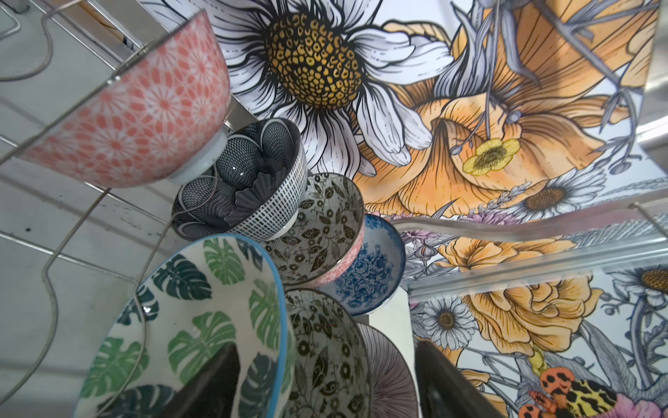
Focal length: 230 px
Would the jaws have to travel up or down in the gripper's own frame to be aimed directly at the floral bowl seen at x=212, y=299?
down

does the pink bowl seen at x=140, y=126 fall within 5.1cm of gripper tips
no

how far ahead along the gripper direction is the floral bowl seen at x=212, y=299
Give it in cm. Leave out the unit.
5.7

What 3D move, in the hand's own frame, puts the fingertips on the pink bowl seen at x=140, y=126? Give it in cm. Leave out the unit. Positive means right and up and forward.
[-7.9, 7.6, 4.6]

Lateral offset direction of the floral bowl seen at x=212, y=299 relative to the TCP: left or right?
left

